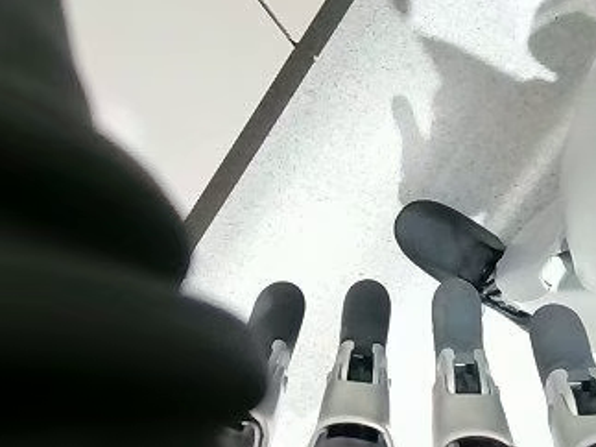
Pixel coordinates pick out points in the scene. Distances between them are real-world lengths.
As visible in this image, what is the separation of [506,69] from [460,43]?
0.050 m

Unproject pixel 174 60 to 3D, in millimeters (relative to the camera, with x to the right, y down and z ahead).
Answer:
(-76, -102, 377)

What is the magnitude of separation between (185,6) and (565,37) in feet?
1.139

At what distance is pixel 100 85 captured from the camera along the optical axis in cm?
34.4

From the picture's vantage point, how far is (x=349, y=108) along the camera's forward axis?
0.551 metres

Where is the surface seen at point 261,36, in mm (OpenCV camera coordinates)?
(-25, -139, 441)

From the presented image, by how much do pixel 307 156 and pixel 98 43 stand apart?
0.863ft

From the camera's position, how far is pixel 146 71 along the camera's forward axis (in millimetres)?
365

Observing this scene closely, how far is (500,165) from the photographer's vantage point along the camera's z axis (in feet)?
1.671

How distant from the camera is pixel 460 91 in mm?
527

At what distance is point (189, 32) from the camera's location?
37.5 centimetres

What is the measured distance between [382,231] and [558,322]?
0.425 meters

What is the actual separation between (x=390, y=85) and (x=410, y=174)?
87 millimetres

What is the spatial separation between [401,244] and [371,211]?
0.053 meters

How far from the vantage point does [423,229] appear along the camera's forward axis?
483 millimetres

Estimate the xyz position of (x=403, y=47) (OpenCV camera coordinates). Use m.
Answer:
(0.103, -0.167, 0.543)

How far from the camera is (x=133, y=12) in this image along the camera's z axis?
1.090 ft

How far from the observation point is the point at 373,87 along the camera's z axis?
21.54 inches
